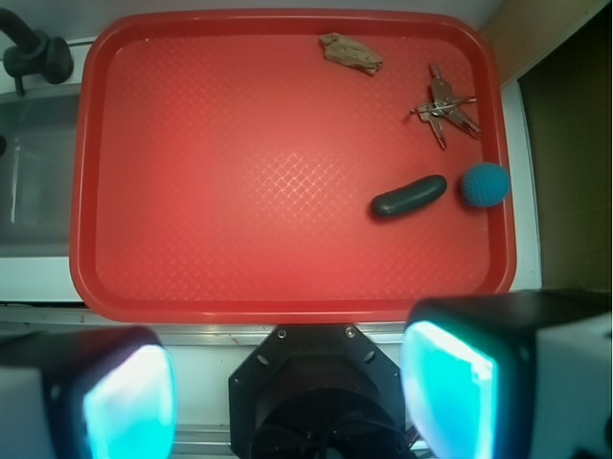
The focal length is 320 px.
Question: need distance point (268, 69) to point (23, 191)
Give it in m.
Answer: 0.274 m

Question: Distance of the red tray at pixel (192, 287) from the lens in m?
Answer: 0.285 m

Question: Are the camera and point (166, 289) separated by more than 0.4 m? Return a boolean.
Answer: false

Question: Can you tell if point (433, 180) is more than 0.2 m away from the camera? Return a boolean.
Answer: true

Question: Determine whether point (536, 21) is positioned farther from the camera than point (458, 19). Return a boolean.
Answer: false

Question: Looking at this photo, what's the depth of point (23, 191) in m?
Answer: 0.295 m

